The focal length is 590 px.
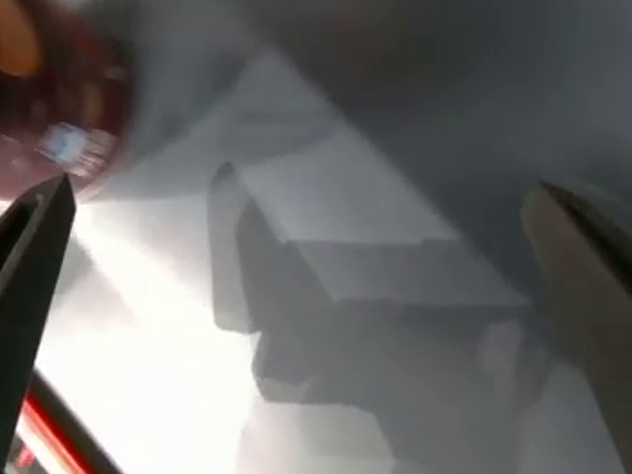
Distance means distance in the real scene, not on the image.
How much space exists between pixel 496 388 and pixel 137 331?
0.421 feet

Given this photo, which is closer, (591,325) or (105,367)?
(591,325)

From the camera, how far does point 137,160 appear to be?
0.709ft

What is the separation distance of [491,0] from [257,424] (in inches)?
7.01

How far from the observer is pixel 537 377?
0.698 ft

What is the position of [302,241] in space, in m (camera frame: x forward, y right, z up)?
(0.215, -0.006, -0.001)

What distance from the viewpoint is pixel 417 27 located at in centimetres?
22.5

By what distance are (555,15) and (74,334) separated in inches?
8.38

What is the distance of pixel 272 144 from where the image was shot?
21.9cm

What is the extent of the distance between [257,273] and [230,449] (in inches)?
2.45

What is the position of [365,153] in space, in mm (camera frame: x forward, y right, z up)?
(220, 18, 31)

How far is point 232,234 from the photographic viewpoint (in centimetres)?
21.4

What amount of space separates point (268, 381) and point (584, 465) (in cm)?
11.1

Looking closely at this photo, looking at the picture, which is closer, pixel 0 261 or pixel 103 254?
pixel 0 261

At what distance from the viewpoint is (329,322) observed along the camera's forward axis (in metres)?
0.212

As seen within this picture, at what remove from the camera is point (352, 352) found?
0.693 ft

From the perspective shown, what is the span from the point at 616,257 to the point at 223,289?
138 millimetres

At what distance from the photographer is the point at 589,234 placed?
0.364 ft

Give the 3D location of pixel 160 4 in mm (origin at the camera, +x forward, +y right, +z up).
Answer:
(224, -62, 92)

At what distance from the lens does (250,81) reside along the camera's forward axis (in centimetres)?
22.1

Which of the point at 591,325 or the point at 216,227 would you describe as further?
the point at 216,227
